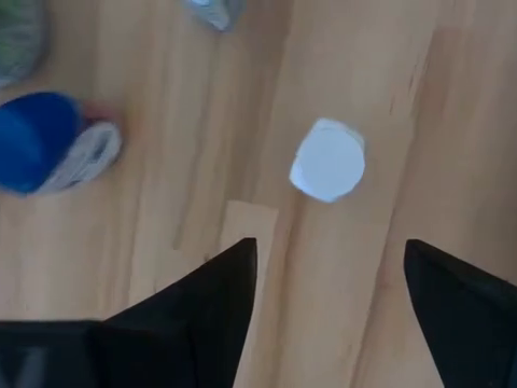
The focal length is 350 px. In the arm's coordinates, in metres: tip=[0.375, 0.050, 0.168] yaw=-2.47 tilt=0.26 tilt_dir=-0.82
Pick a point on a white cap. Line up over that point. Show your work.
White cap: pixel (327, 170)
Going straight down, the gripper lands at: (323, 202)
Gap right in the picture ≈ 0.001 m
Gap up in the picture ≈ 0.026 m
Picture right, in the arm's axes = (cos(yaw), sin(yaw)) = (cos(-2.47), sin(-2.47)) = (-0.783, -0.622)
Picture up, in the arm's axes = (-sin(yaw), cos(yaw)) = (0.622, -0.783)
Move = gap right × picture right + gap up × picture up = 0.001 × (-0.783, -0.622) + 0.026 × (0.622, -0.783) = (0.015, -0.021) m
Goal = tip + move = (0.375, 0.050) + (0.015, -0.021) = (0.390, 0.029) m
Length of the move = √(0.015² + (-0.021)²) = 0.026 m
Already lined up (within 0.02 m)? 0.026 ≥ 0.02, so no
